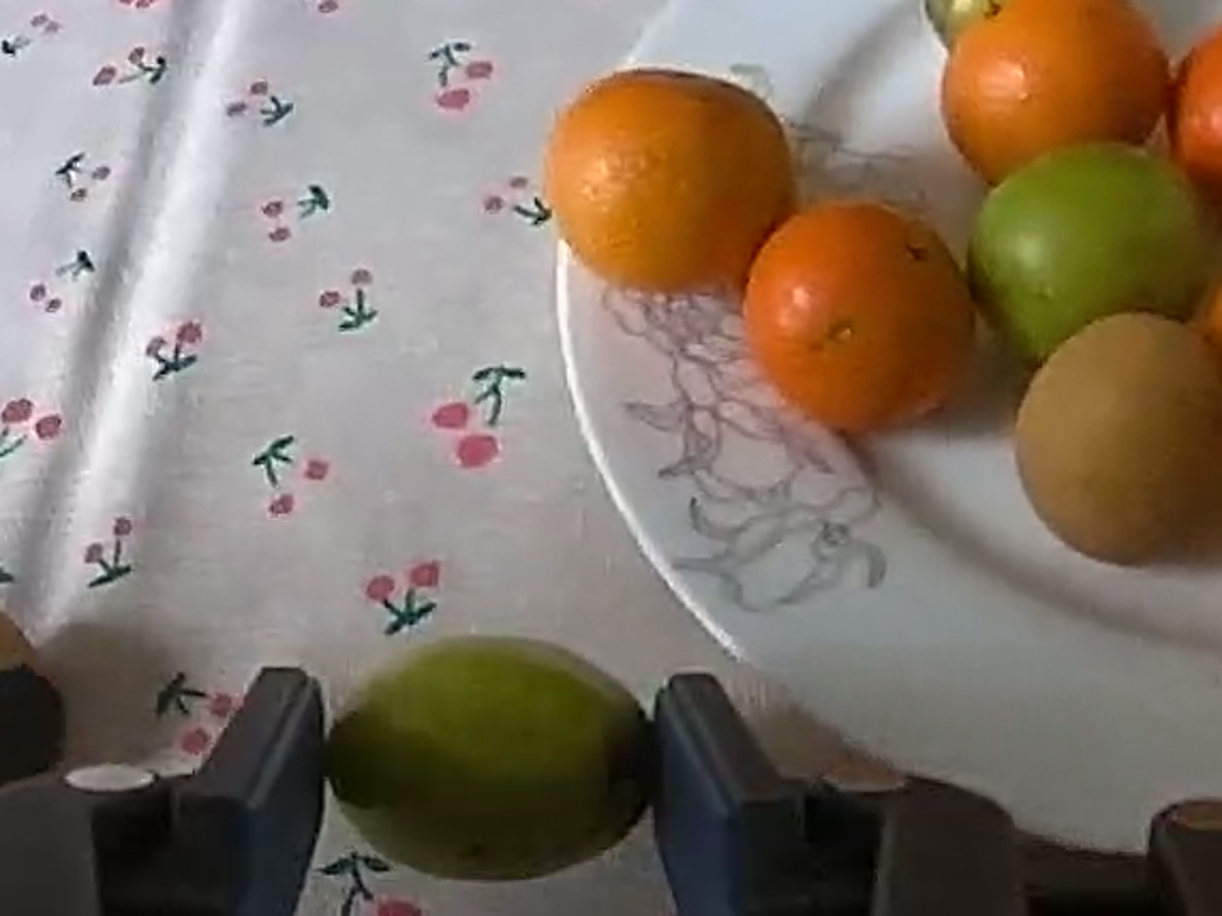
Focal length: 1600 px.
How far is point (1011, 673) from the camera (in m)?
0.17
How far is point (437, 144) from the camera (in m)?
0.28
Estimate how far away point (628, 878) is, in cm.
18.2
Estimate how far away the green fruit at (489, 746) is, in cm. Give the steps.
Physical size ≈ 2.2 cm
Endpoints: (489, 638), (489, 880)
Size in pixels = 880 - 638 = 242 px
Distance from the camera = focal length · physical size / size in pixels = 1600 · 2.2 / 242 = 14.5 cm
